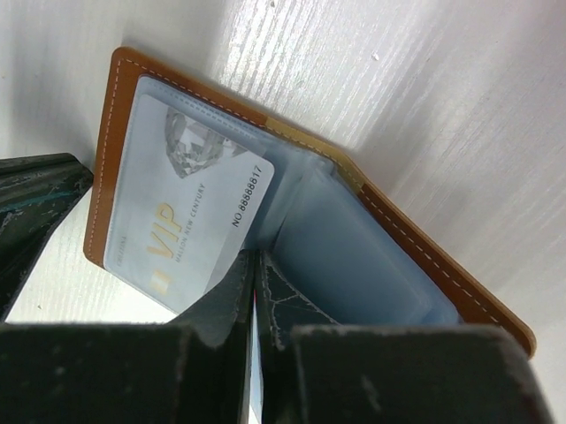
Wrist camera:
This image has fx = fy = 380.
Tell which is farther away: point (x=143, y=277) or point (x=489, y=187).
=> point (x=143, y=277)
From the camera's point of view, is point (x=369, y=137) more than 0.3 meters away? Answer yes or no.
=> No.
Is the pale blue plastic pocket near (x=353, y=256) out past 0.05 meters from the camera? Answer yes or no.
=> Yes.
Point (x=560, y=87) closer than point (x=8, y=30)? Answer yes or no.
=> Yes.
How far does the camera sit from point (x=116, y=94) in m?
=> 0.138
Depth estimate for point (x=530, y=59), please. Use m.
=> 0.106
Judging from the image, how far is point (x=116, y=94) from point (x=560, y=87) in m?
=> 0.140
